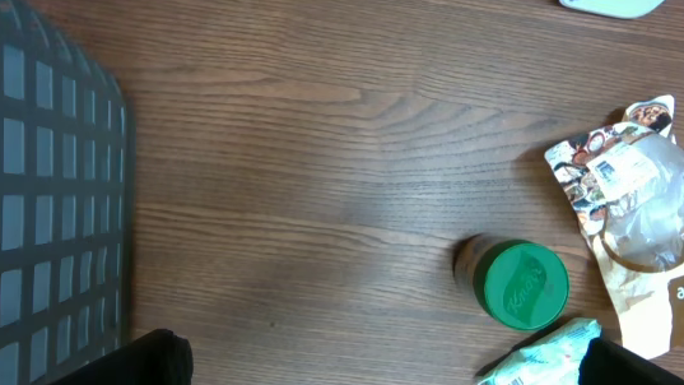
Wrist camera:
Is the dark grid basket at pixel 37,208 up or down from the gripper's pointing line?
down

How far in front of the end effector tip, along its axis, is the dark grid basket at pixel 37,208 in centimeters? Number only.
11.8

